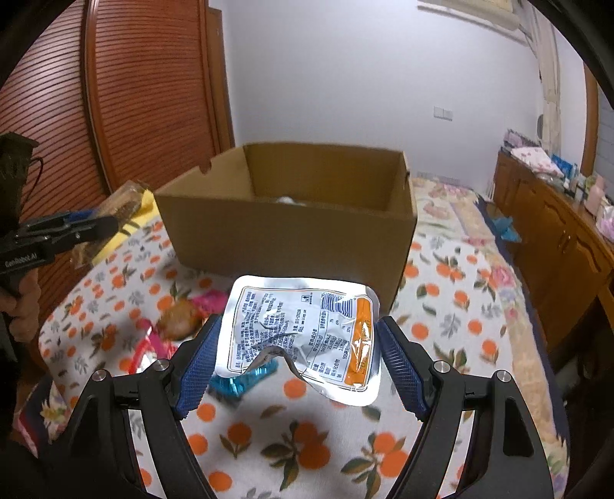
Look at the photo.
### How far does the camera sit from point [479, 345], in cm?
19.3

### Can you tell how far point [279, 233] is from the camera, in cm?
22.4

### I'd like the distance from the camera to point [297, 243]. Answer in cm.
22.6

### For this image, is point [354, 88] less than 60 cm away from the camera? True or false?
False

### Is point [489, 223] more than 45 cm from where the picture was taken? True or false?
True

